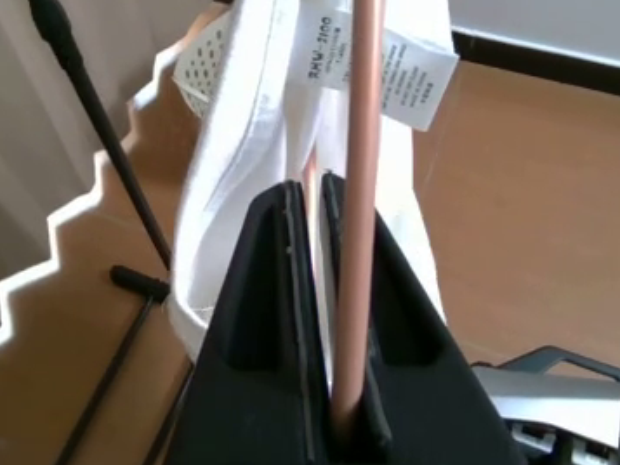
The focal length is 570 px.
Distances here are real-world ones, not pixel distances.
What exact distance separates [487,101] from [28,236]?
3.856 ft

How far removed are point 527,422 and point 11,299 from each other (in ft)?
3.38

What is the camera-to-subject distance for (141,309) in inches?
48.68

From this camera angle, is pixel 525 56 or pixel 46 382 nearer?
pixel 46 382

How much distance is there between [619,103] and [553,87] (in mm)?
161

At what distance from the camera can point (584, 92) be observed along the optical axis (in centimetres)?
150.9

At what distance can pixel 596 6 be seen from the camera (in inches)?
51.98

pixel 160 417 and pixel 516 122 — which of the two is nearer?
pixel 160 417

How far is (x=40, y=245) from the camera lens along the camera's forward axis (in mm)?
1197

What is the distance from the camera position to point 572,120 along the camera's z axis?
1466 millimetres

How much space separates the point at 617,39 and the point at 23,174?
4.485ft

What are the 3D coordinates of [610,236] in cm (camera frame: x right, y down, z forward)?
(65.9, 0.9, 129.4)

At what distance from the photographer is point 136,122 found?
146.4cm

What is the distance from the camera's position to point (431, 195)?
4.524ft

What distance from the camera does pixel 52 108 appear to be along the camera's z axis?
107.7cm

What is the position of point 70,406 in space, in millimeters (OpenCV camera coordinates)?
(-495, 360, 1127)

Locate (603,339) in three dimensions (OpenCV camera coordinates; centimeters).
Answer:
(58.5, 21.4, 117.8)

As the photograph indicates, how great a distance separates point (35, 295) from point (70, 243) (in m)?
0.14

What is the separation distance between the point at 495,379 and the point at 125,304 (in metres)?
0.78

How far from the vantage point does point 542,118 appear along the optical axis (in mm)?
1476
